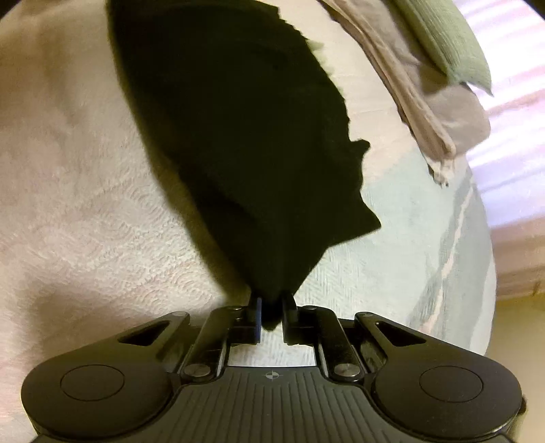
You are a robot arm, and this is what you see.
I want the one farther from the camera, pixel (397, 156) or pixel (480, 184).
pixel (480, 184)
How far is pixel (431, 60) from me, looking through this camera? Use cm. Number only.
40.0
Pixel (406, 115) and pixel (397, 156): distance? Use cm. Number only.
21.0
What's the camera's distance to pixel (363, 105)? Use cm. Number only.
34.1
